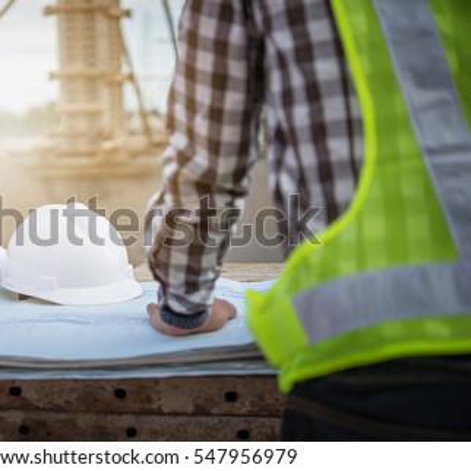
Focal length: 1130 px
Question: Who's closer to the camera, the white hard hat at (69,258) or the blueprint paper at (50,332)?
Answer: the blueprint paper

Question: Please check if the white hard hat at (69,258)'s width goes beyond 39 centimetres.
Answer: nope

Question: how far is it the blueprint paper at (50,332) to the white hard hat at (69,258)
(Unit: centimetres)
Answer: 32.8 centimetres

